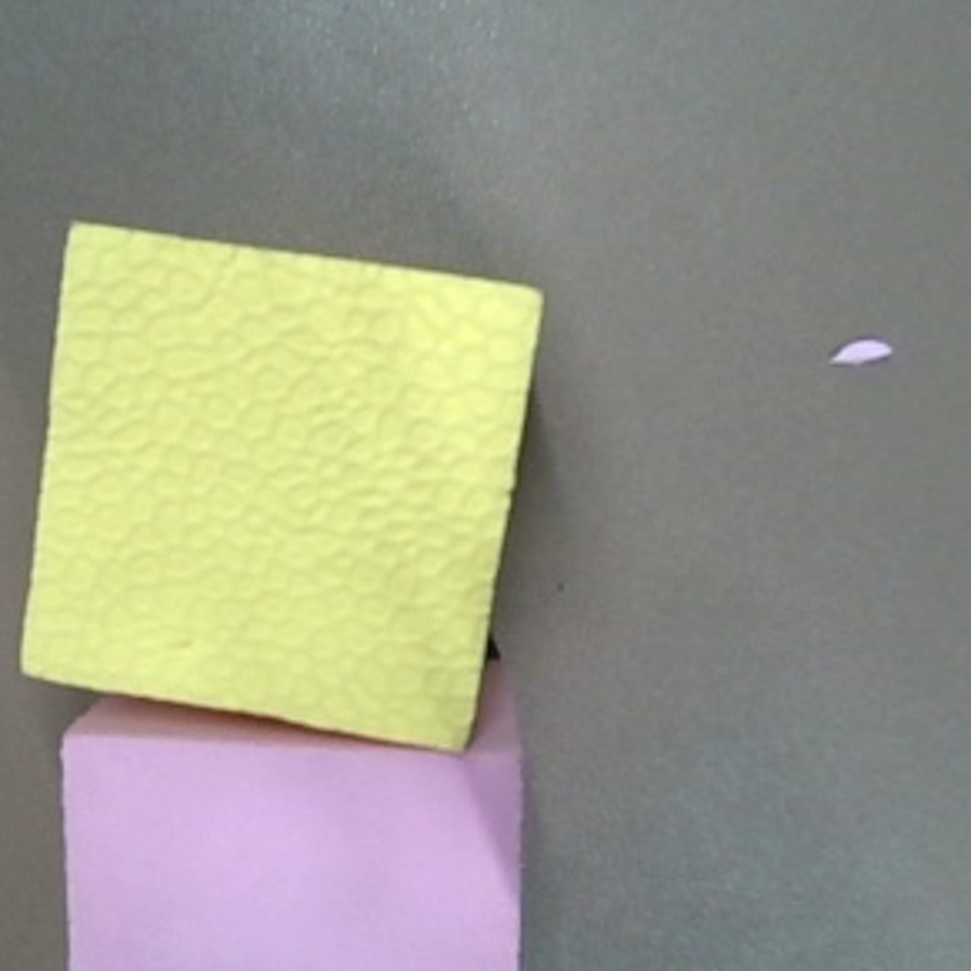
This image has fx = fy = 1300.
If the goal is to get the yellow cube at pixel <285, 428> nearer the photo's vertical midline, should I tap its right or left side?
=> left
If the pink block at pixel <291, 899> swapped spots with whatever lies at the centre of the frame, would the pink block at pixel <291, 899> head left or right?
=> right
Suppose a haze effect is added that grows stronger toward the bottom of the picture; which of the yellow cube at pixel <285, 428> or the pink block at pixel <291, 899> looks hazier?
=> the pink block
If a horizontal line swept up the image from its bottom edge, which would it touch first, the pink block at pixel <291, 899> or the yellow cube at pixel <285, 428>?
=> the pink block
